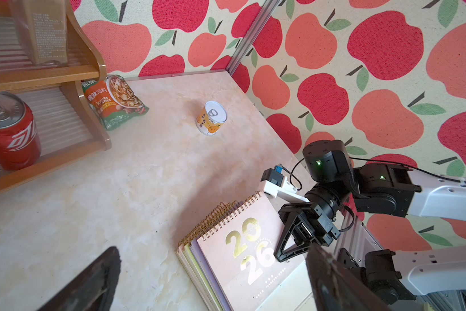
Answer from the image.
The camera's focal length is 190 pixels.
does the gripper need to shift left to line up with the pink calendar
Reply YES or NO. NO
What distance along the pointing axis separates the jaws from the small yellow tin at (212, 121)? Report lengths in inches. 17.0 inches
Is the small yellow tin left or right of the gripper, and by how much? Report lengths in inches. 0.2 inches to the right
Give the two-axis move, ignoring depth, that centers the gripper on the red can. Report lengths in inches. 9.8 inches to the left and 0.1 inches up
What's the along-axis gap between the gripper tips and the red can? Report lengths in inches. 5.8 inches
What offset, measured in the gripper's frame, separates the fingertips from the jar? Report lengths in inches. 7.6 inches to the left, 4.2 inches up and 7.4 inches forward
